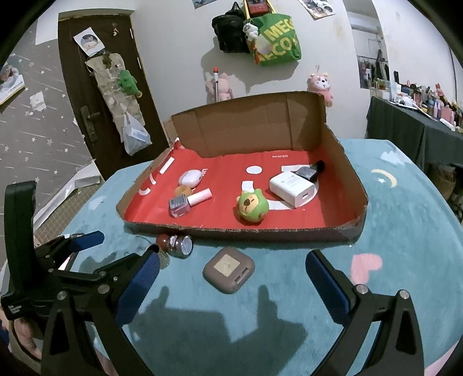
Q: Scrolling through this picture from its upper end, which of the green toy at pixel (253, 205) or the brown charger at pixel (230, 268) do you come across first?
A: the green toy
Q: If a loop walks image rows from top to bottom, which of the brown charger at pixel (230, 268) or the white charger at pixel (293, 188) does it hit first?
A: the white charger
